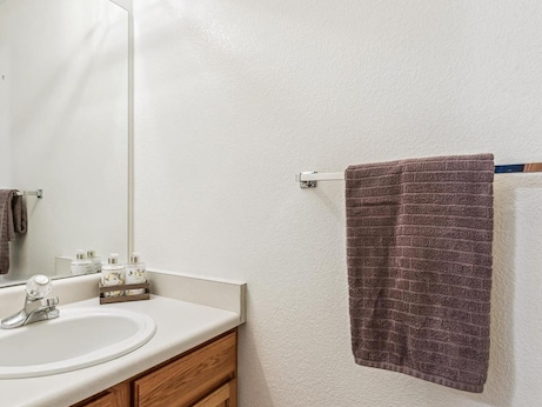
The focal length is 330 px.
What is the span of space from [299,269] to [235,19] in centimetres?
86

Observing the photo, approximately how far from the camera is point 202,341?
36.6 inches

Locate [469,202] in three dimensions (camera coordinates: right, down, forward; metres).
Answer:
(0.41, 0.00, 0.72)

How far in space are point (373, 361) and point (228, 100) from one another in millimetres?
896

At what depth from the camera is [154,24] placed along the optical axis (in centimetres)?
135

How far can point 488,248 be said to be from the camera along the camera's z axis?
0.70m

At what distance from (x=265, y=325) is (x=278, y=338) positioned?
0.19 ft

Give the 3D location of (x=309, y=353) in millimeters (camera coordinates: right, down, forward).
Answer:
(112, 444, 987)

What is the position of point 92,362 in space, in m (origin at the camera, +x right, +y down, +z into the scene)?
(-0.39, 0.34, 0.69)

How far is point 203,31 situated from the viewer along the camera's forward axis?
1.20m

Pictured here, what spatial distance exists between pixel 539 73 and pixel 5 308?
1546 mm

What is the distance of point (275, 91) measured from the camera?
3.47 feet

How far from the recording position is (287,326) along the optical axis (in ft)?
3.36

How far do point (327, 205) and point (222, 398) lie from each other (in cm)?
68

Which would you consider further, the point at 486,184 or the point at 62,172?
the point at 62,172

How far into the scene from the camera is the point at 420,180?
77 centimetres

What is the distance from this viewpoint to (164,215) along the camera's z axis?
4.27 ft

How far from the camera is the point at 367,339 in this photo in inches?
32.4

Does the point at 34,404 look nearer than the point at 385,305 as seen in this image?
Yes

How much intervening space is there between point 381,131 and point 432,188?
0.23 meters

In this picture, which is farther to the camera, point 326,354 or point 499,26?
point 326,354

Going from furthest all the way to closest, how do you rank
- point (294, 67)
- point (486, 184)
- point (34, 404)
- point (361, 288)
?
point (294, 67) → point (361, 288) → point (486, 184) → point (34, 404)

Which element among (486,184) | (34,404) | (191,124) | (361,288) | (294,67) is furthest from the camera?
(191,124)
